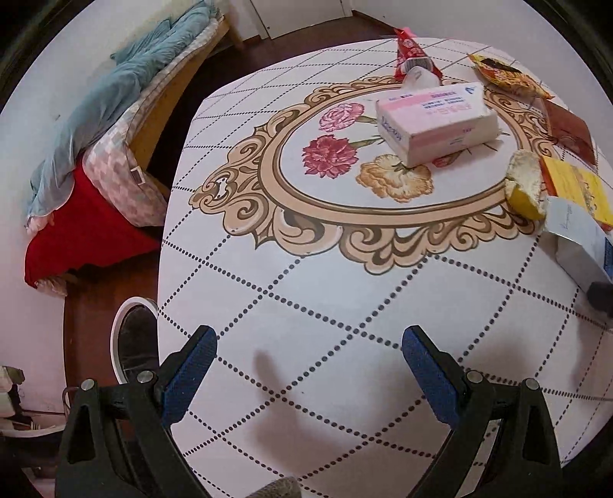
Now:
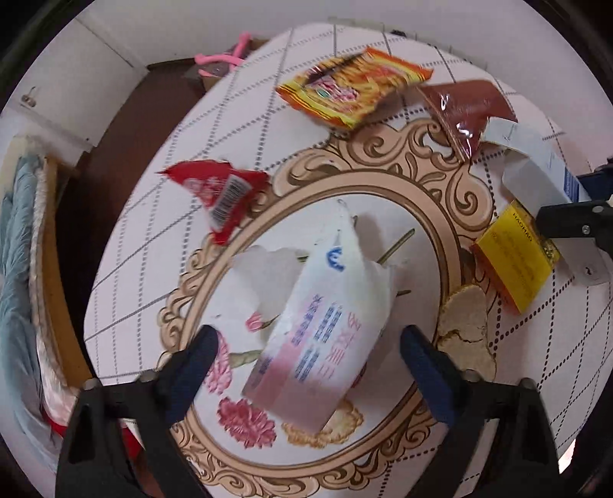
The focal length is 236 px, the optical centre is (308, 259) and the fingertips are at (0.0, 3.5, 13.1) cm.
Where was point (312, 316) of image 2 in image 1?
[448, 94]
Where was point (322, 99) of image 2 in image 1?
[487, 68]
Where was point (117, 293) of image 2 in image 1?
[282, 75]
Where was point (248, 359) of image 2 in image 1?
[374, 121]
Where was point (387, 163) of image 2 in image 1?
[508, 110]
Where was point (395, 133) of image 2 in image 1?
[519, 107]
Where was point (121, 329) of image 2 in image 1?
[264, 90]
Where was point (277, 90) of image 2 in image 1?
[467, 54]
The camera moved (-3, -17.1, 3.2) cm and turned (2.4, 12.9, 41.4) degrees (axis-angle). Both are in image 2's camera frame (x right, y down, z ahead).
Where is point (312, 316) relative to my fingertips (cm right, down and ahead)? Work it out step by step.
In image 1: (448, 94)
Lens distortion: too large to triangulate
Depth ≈ 10.1 cm
Right of the camera = (x − centre x) × depth / focal length = (312 − 308) × 10.1 / 236 = 0.2 cm
Down from the camera = (y − centre y) × depth / focal length = (316 − 259) × 10.1 / 236 = 2.4 cm
Offset = (right, down, depth) − fingertips = (0.2, 2.4, 10.1) − (0.0, 3.5, 13.1) = (0.2, -1.1, -3.0) cm
If I closed now, would that point be between the fingertips? maybe
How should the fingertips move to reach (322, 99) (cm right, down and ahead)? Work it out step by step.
In image 1: (487, 68)
Lens distortion: too large to triangulate
Depth ≈ 14.2 cm
Right of the camera ≈ 1.1 cm
Down from the camera ≈ -11.6 cm
Offset = (right, down, depth) − fingertips = (1.1, -11.6, 14.2) − (0.0, 3.5, 13.1) = (1.1, -15.1, 1.1) cm
If I closed now, would that point be between the fingertips? no
